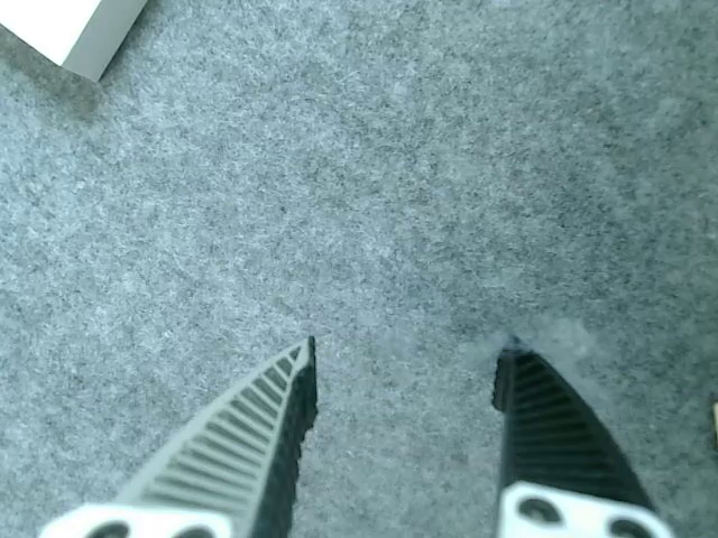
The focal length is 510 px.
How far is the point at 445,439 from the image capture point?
19.1 centimetres

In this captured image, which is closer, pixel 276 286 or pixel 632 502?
pixel 632 502

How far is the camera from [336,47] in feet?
0.588

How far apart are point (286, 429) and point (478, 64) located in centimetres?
14.0

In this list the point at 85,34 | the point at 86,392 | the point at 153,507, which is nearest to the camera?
the point at 153,507

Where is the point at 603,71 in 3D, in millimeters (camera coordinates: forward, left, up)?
(173, -84, 68)

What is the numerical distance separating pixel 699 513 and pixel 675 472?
0.062 ft

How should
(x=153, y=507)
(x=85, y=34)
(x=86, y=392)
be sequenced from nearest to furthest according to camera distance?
(x=153, y=507)
(x=85, y=34)
(x=86, y=392)

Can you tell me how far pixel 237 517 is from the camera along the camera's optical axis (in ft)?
0.246

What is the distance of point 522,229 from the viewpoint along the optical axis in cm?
18.1

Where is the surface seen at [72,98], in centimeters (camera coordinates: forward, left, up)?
(18.8, 10.5, 6.4)

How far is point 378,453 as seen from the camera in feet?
0.637

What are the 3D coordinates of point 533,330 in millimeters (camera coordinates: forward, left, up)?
(185, -64, -22)

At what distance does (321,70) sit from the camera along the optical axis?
0.180 meters

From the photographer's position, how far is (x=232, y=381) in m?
0.196

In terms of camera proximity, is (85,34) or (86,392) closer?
(85,34)

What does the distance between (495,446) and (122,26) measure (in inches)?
8.01

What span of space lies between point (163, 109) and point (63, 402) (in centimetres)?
12.1

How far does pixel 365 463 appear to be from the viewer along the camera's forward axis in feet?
0.639

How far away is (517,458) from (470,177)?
0.372 feet

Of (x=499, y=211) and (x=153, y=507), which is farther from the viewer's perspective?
(x=499, y=211)

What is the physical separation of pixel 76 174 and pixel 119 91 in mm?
35

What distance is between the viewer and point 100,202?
0.191 meters
